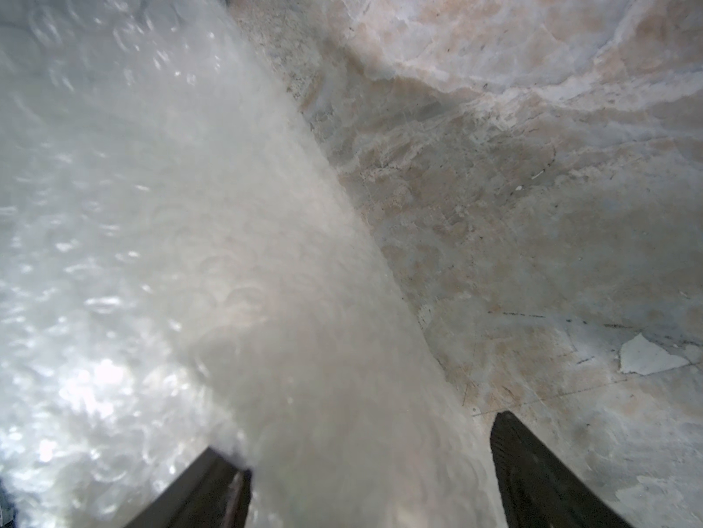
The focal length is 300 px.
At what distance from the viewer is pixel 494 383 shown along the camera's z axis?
13.5 cm

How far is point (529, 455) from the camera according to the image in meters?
0.07

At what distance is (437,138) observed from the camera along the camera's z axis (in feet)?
0.46

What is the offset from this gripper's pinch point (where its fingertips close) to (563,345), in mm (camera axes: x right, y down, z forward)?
(85, -17, 28)

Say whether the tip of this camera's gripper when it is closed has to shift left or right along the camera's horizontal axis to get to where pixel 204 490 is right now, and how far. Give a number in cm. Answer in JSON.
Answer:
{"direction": "left", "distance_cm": 4.0}

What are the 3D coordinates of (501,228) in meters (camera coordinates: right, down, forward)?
(0.069, -0.015, 0.130)

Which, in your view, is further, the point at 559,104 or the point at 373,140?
the point at 373,140

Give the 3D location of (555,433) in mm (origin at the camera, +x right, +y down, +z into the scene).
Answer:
(91, 70, 127)

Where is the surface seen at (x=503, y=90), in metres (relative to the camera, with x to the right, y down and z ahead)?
(0.068, -0.072, 0.127)

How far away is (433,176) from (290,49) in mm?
106

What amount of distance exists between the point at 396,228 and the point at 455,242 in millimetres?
30

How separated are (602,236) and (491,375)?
74 mm

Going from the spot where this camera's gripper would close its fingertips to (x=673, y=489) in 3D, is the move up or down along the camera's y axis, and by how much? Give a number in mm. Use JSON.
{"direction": "down", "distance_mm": 36}

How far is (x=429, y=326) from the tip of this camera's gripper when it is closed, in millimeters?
63

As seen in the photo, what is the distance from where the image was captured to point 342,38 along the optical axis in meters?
0.15

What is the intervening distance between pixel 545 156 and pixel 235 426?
14.8 cm

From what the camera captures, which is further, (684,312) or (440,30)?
(440,30)

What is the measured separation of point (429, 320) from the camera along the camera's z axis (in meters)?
0.14

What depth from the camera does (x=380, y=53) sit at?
14.8cm

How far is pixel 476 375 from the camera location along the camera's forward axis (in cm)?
13.8

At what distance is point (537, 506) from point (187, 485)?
0.268ft

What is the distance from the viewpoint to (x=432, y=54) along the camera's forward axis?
13.8cm

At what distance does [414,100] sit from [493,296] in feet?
0.31

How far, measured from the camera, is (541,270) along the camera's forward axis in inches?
4.92
